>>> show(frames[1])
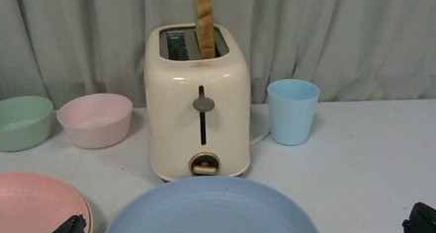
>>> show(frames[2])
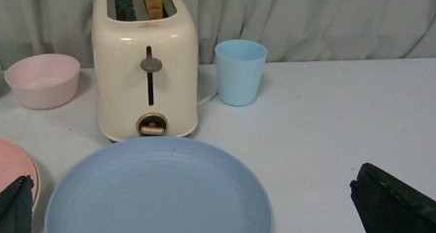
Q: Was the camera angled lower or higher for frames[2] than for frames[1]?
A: lower
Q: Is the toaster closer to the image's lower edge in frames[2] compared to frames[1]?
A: no
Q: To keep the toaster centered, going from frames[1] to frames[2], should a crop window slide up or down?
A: up
